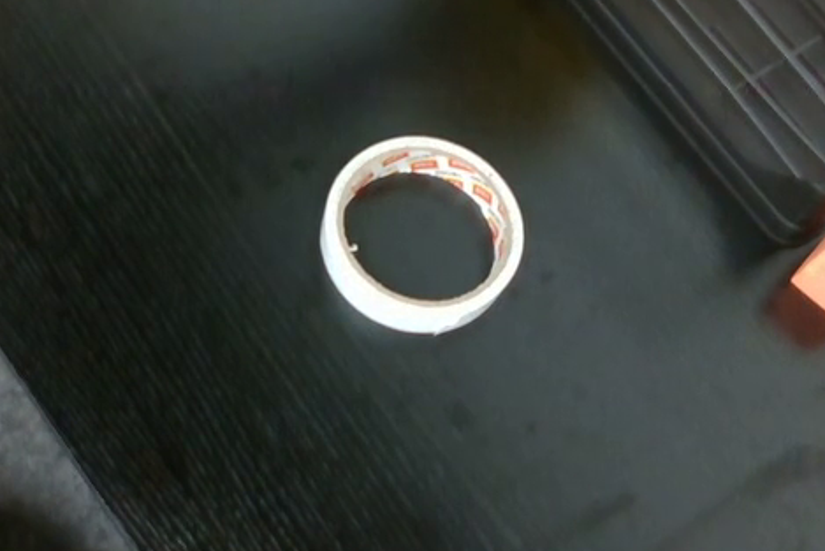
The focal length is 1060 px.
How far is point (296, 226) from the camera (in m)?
0.505
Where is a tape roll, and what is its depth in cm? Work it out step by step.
Pixel: (407, 155)
Edge pixels: (348, 163), (490, 305)
Size in the image = sqrt((490 - 348)^2 + (305 - 163)^2) = 201 px
True size ≈ 9.4 cm
Depth = focal length * true size / size in the image = 1060 * 9.4 / 201 = 49.6 cm
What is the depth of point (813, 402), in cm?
50.9
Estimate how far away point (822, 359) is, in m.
0.517
